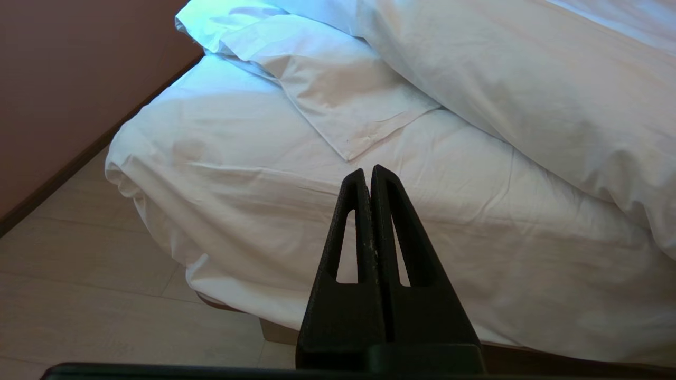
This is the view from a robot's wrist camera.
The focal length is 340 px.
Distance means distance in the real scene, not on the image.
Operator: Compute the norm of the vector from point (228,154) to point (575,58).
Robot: 42.8 centimeters
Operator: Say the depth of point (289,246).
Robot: 47.8 centimeters
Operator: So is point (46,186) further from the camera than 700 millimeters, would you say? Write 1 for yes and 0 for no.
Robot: 1
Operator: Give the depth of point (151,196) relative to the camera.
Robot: 46.6 centimeters
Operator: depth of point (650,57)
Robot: 37.7 centimeters
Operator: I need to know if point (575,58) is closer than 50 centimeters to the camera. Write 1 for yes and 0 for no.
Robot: 1
